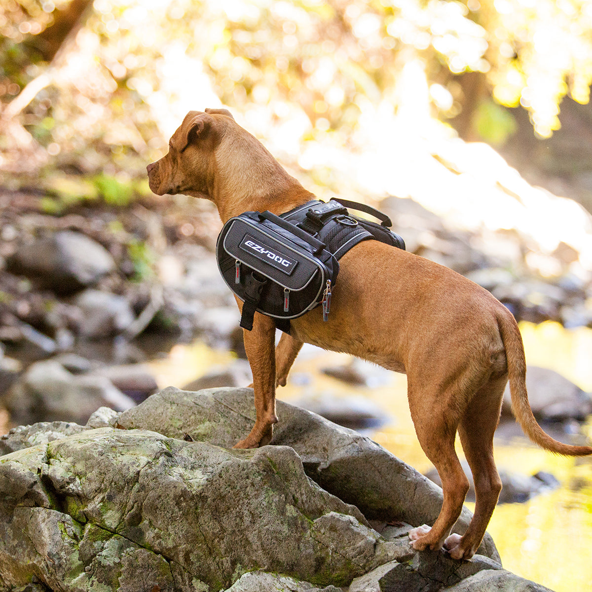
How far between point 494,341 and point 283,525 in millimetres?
1380

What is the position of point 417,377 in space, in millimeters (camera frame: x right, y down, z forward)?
(590, 396, 3125)

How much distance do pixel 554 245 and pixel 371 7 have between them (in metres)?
9.66

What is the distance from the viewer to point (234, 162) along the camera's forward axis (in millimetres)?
3920

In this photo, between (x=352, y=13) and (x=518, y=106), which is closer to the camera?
(x=352, y=13)

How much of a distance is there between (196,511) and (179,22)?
15.9 m

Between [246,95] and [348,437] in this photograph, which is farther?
[246,95]

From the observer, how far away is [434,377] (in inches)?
121

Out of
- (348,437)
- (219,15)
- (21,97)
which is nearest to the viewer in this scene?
(348,437)

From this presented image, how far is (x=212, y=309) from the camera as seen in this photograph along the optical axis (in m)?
12.4

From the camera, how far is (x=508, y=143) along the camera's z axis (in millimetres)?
32156

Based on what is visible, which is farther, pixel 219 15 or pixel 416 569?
pixel 219 15

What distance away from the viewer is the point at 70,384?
711 centimetres

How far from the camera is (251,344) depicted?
3730mm

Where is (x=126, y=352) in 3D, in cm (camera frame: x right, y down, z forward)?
(-263, 89, 1002)

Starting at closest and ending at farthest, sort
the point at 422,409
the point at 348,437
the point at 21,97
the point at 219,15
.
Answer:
the point at 422,409 → the point at 348,437 → the point at 21,97 → the point at 219,15

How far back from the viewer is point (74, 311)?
10.7 m

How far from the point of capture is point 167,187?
13.3 feet

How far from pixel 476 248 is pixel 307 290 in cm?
1575

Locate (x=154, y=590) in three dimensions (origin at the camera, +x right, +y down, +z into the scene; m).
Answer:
(-0.65, 1.35, 2.95)

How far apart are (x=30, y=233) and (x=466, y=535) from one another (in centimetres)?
1033

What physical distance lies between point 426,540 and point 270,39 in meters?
17.4

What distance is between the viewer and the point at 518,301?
50.0 feet
